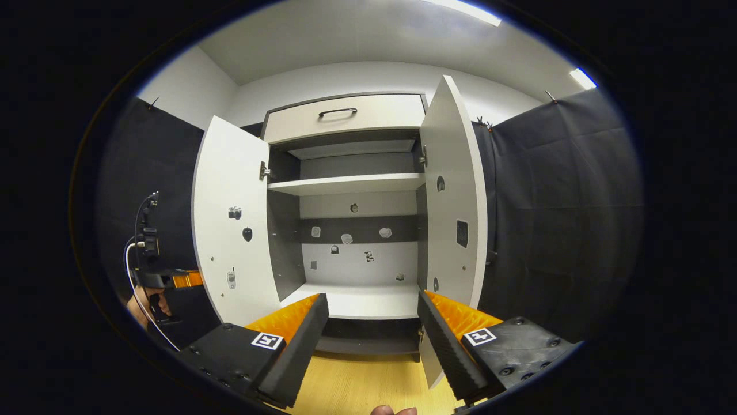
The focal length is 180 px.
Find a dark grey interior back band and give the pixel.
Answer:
(356, 227)

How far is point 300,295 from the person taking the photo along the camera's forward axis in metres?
0.533

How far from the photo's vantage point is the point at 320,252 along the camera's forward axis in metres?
0.663

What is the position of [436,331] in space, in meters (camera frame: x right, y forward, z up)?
(0.044, 0.083, -0.081)

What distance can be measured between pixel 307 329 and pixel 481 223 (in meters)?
0.194

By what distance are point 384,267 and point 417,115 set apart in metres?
0.602

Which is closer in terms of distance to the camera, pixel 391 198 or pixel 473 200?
pixel 473 200

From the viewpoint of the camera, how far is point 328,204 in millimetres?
643

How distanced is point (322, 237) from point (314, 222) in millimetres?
73

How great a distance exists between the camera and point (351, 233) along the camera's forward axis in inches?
25.53

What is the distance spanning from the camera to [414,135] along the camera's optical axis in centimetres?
41.7

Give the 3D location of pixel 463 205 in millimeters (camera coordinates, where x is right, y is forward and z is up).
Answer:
(122, 199, 23)

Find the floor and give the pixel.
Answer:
(356, 385)

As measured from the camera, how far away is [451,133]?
19.6 centimetres

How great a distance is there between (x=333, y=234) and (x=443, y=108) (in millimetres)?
583

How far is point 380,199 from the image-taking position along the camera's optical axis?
2.063 feet

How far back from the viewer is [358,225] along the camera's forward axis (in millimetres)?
644

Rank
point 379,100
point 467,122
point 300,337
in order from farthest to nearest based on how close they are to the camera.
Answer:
point 379,100, point 467,122, point 300,337

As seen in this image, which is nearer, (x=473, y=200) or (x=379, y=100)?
(x=473, y=200)

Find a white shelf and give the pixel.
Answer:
(346, 185)

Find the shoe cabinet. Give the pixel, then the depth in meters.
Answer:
(346, 116), 0.380 meters
